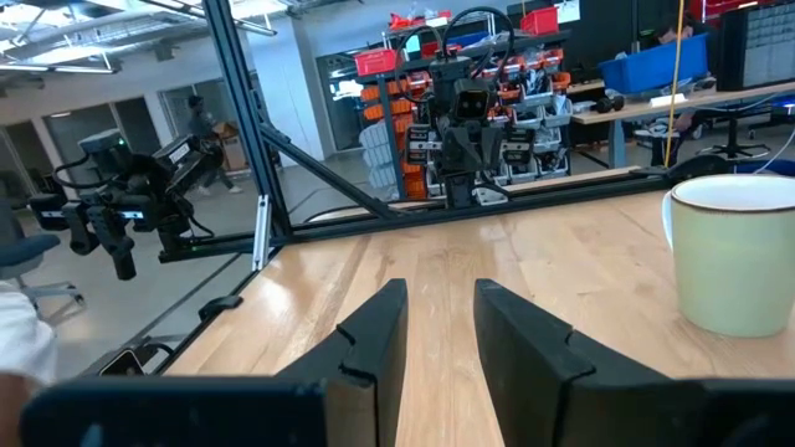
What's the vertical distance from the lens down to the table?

It's 24.8 centimetres up.

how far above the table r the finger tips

The tips are 19.3 centimetres up.

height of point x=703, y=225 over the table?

It's 10.1 centimetres up.

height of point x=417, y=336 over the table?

It's 0.0 centimetres up.

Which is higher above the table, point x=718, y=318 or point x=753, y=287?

Point x=753, y=287 is higher.

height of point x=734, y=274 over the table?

It's 6.3 centimetres up.

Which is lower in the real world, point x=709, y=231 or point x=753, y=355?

Point x=753, y=355 is lower.

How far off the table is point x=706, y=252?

It's 7.8 centimetres up.

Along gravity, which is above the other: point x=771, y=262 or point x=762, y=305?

Point x=771, y=262 is higher.

